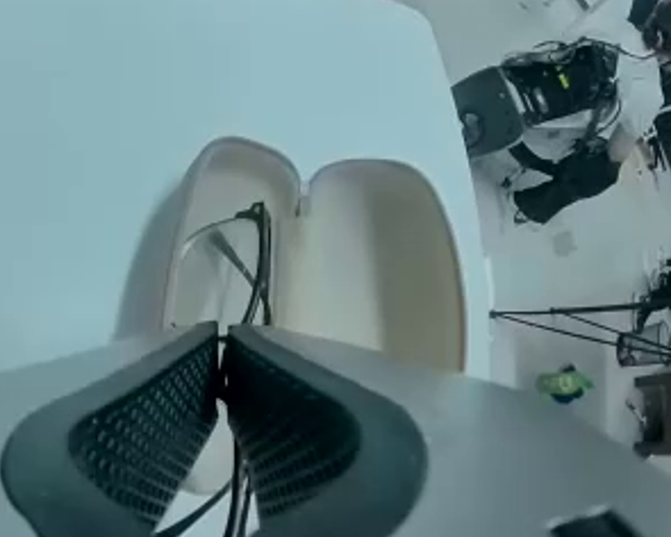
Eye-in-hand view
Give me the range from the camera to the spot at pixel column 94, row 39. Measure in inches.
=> ~6.4 inches
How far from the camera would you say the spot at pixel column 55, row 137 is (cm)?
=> ~14.8 centimeters
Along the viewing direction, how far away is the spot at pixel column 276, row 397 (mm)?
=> ~94 millimeters
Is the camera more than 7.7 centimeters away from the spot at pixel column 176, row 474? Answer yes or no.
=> Yes
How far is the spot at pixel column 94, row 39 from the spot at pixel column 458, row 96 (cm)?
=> ~145.3 centimeters
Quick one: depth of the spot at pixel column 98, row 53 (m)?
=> ~0.165 meters
